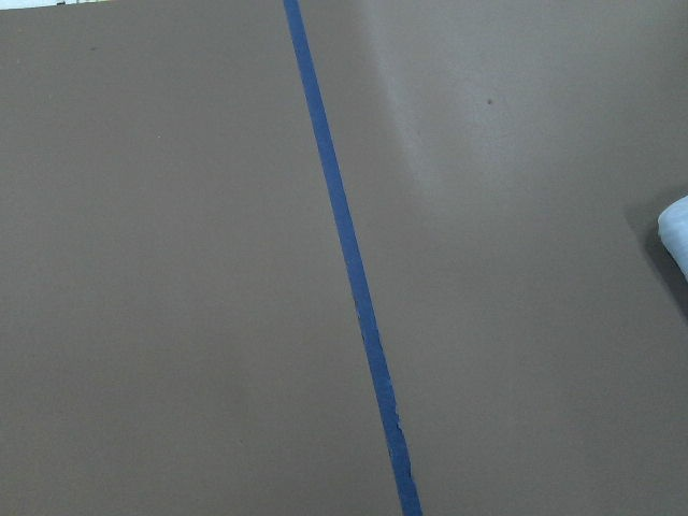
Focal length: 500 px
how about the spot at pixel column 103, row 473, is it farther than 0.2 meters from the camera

Yes

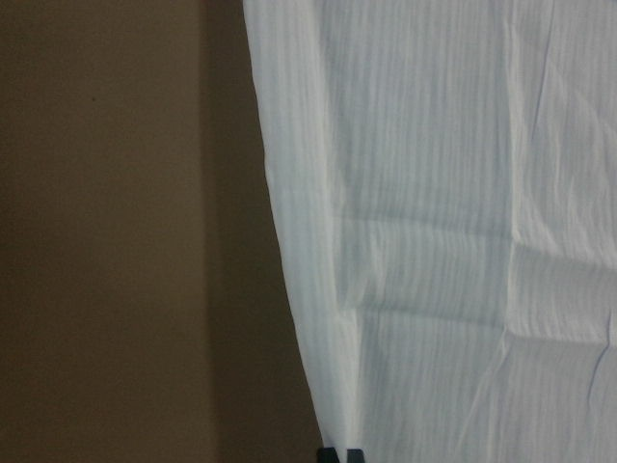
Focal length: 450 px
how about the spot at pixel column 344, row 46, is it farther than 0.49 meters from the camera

No

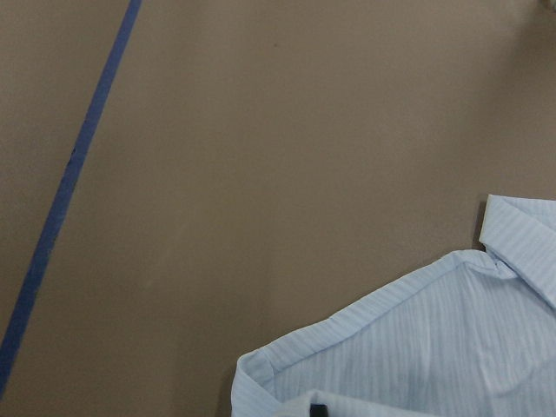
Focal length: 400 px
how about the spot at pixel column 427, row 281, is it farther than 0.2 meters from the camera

Yes

